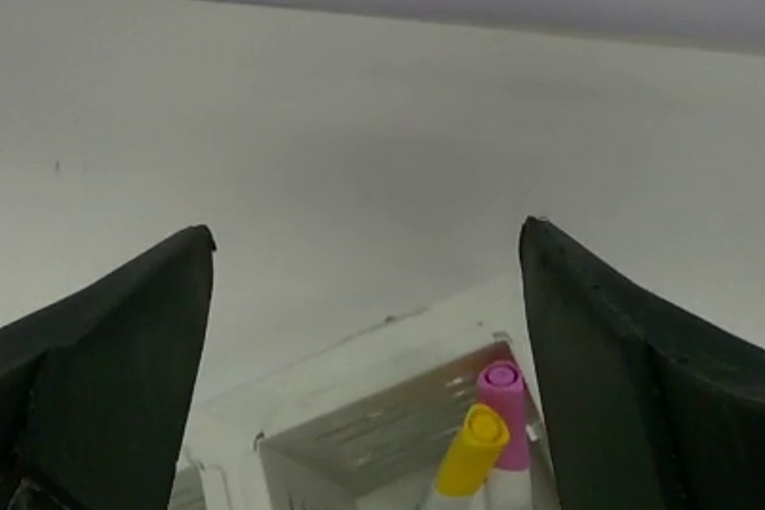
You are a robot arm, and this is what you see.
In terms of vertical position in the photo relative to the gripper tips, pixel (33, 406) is further down.
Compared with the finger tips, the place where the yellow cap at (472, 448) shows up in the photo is lower.
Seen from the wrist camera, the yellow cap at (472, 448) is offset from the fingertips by 2.6 cm right.
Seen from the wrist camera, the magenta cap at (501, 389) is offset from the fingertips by 3.4 cm right.
